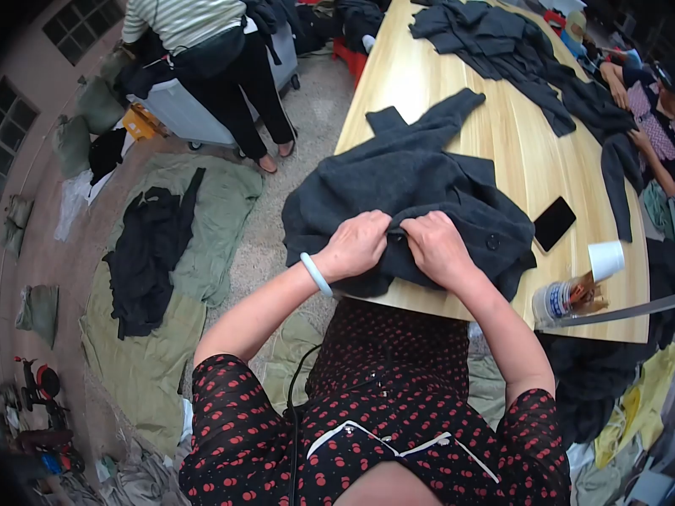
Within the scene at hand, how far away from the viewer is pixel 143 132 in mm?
1729

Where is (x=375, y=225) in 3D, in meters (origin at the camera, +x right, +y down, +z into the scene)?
(0.049, -0.037, 0.339)

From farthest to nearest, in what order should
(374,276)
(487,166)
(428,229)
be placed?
(487,166), (374,276), (428,229)

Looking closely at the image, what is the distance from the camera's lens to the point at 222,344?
0.27 metres

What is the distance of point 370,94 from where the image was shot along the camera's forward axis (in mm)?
594

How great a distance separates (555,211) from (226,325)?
65.9 cm

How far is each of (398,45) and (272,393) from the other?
57.00 inches

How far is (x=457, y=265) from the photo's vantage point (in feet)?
1.00

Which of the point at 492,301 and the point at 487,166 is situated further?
the point at 487,166

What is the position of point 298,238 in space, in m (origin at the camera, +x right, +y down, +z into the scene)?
(-0.068, -0.026, 0.452)

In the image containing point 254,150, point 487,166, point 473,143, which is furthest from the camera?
point 254,150

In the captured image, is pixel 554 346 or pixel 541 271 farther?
pixel 554 346

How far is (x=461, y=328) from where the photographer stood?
1.797ft

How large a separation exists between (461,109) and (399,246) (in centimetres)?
40.7

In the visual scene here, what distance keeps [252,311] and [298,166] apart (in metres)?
1.24

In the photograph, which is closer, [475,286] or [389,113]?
[475,286]

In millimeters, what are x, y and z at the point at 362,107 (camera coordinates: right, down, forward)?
(58, -365, 580)

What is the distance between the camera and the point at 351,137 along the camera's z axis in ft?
1.85

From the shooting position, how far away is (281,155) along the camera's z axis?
1.41 meters

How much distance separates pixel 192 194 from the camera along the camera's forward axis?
1437mm

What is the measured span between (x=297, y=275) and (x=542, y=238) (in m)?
0.49

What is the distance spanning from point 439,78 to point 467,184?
415 millimetres

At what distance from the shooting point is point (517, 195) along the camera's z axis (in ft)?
1.53
